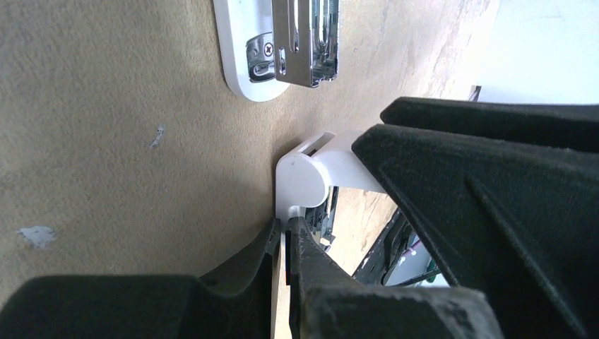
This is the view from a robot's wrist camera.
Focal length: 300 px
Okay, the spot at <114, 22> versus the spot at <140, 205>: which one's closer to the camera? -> The spot at <114, 22>
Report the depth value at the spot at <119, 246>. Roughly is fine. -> 90 mm
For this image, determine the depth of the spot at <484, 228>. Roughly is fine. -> 89 mm
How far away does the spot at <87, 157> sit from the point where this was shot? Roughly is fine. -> 75 mm
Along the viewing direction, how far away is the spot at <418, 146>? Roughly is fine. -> 91 mm
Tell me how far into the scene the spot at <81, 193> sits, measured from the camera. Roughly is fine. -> 76 mm
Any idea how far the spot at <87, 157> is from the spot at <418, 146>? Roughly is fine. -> 90 mm
